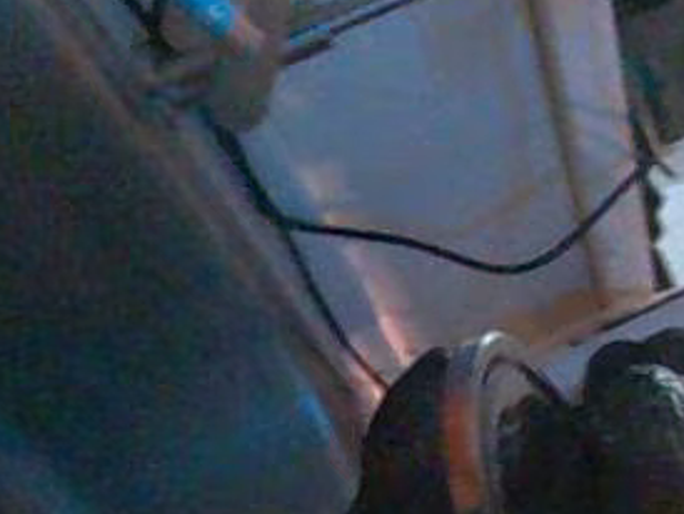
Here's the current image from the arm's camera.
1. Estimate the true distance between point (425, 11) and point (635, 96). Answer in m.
0.157 metres.
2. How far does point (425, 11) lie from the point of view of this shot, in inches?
21.8 inches.
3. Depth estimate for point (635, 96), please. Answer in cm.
62.3 centimetres.
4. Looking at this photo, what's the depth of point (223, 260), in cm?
51.7 centimetres.
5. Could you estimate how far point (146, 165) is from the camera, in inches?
18.4 inches.
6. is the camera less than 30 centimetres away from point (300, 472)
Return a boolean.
False
